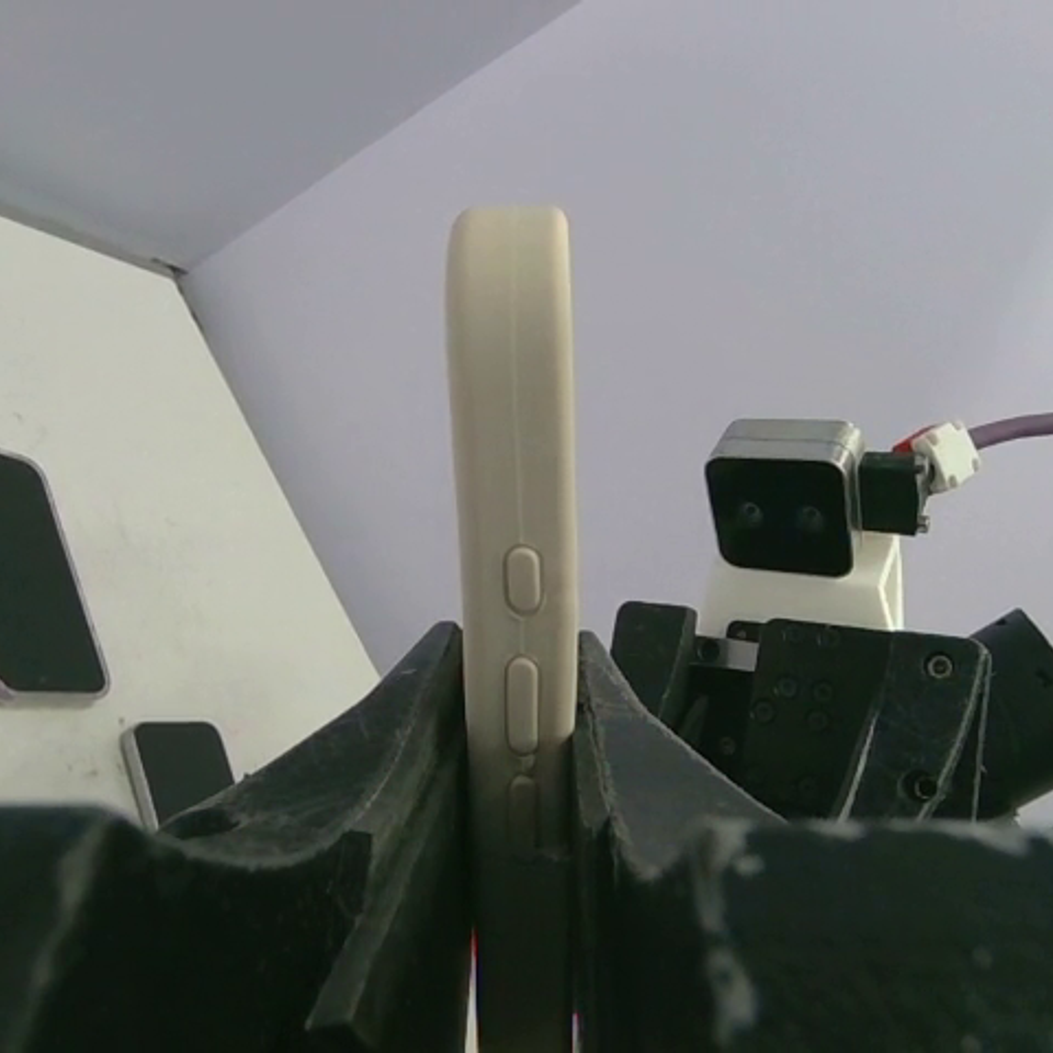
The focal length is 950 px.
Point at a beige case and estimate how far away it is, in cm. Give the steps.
Position in the image: (507, 251)
Edges: (465, 630), (574, 627)
Apparent size = sqrt((574 - 465)^2 + (630 - 627)^2) = 109 px
Real size: about 1.1 cm
Depth = focal length * real size / apparent size = 950 * 1.1 / 109 = 9.6 cm
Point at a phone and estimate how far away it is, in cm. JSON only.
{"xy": [31, 641], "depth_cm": 46.9}
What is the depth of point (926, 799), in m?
0.226
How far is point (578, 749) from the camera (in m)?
0.094
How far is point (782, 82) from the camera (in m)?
0.789
